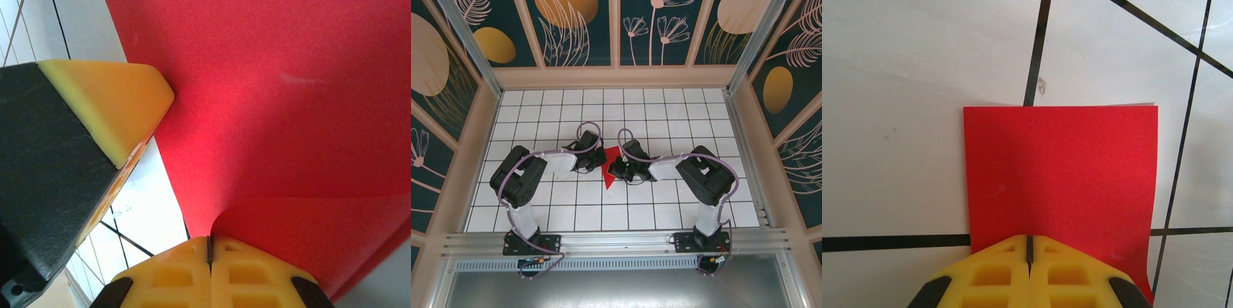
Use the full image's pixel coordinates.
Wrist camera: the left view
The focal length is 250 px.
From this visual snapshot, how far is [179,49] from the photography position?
88 millimetres

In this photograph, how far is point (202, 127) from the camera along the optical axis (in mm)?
91

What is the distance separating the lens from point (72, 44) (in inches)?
6.36

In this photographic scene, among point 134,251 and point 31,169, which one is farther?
point 134,251

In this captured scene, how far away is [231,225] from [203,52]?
5.9 centimetres

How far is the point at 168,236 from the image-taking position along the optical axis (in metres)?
0.137

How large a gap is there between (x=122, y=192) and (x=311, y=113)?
0.459ft

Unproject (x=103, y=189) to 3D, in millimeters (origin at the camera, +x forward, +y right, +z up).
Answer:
(70, -28, -9)

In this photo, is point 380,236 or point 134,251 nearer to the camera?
point 380,236

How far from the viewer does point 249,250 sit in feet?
0.254

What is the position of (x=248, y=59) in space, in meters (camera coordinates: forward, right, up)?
(0.069, 0.012, 0.027)

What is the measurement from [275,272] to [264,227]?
0.66 inches

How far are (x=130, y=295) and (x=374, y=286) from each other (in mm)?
59

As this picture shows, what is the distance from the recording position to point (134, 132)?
7.4 cm

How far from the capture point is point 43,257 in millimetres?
66

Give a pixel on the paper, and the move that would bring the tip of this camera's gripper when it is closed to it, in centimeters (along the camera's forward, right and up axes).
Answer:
(270, 96), offset (-2.5, 1.5, 5.1)

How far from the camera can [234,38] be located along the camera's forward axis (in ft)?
0.232

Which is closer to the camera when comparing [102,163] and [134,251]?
[102,163]
